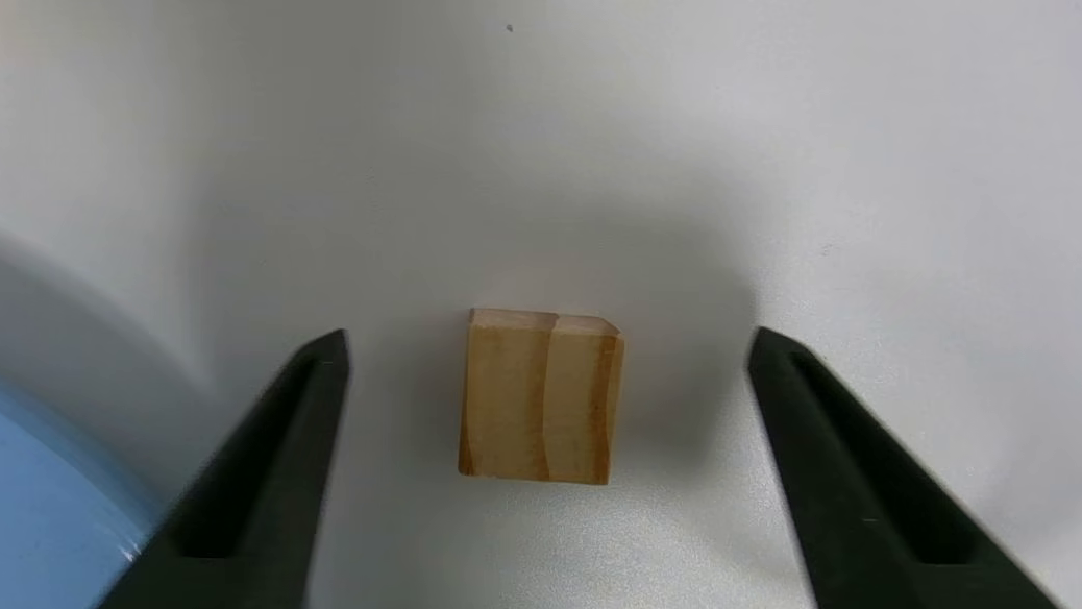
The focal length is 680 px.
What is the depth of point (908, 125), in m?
0.125
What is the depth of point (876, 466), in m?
0.088
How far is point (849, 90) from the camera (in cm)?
12.3
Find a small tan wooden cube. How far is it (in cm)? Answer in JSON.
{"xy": [545, 356], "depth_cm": 10.5}
